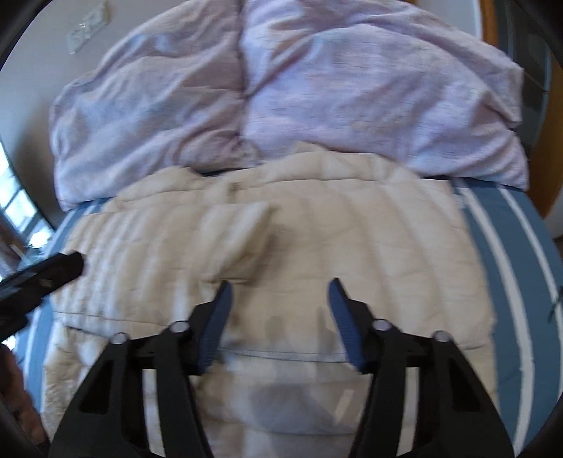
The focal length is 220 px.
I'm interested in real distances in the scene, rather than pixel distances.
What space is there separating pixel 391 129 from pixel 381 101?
4.1cm

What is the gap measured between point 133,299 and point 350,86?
344mm

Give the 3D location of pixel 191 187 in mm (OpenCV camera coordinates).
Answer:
(-127, -59, 287)

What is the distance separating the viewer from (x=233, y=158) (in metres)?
0.342

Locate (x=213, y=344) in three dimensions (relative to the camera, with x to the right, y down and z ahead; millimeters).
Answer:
(-28, 48, 78)

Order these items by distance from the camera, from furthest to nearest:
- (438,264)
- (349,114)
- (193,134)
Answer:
(193,134) → (349,114) → (438,264)

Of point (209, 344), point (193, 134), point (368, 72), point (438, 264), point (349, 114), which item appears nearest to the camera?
point (209, 344)

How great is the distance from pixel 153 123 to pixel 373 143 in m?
0.364

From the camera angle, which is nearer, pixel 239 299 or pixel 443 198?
pixel 239 299

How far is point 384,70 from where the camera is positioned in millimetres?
197

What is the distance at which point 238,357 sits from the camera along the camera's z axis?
143 millimetres

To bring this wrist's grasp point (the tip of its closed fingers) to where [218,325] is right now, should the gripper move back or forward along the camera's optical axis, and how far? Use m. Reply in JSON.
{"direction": "back", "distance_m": 0.040}

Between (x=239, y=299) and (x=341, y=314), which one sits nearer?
(x=341, y=314)

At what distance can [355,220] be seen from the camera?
0.734 feet

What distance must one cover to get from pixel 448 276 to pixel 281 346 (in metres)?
0.162

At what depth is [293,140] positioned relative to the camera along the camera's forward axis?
0.975 ft

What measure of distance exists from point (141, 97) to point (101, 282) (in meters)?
0.305

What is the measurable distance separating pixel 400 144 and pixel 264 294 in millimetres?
265

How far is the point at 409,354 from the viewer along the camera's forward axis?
6.1 cm

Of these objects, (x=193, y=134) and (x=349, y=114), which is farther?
(x=193, y=134)

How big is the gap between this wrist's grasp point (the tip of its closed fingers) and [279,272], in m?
0.065

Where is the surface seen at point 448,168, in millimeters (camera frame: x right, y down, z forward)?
(251, -90, 244)

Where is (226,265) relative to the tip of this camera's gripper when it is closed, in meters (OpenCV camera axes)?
(-0.044, -0.008, 0.035)

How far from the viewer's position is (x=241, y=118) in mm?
326

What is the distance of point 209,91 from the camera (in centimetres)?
28.9

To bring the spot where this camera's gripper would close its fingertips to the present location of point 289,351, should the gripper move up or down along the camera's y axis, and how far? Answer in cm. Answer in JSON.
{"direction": "down", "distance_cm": 5.3}

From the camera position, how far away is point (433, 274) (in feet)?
0.539
